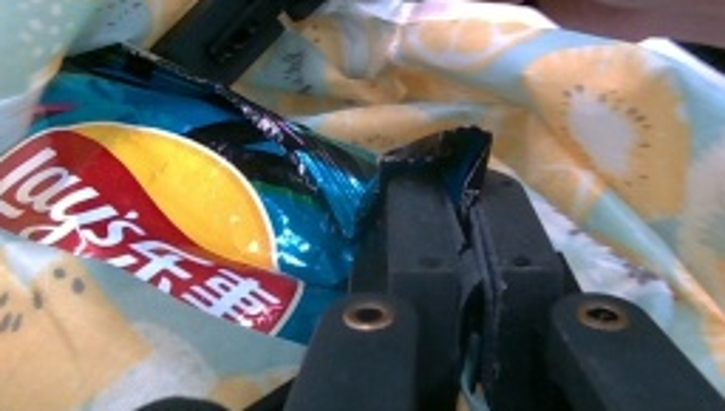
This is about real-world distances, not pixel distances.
Prompt: Measure how far the point at [341, 367] and the point at [630, 384] are from each other. A rough figure will do. Say it as you would aloud.
Response: three centimetres

Prompt: how far away is the point at [488, 208] from the camera in this shot
A rough figure will do. Say it as you would aloud.
Response: ten centimetres

Prompt: For this image, determine the depth of the point at [312, 361]. A rough figure will do. Say it as you would aloud.
Response: seven centimetres

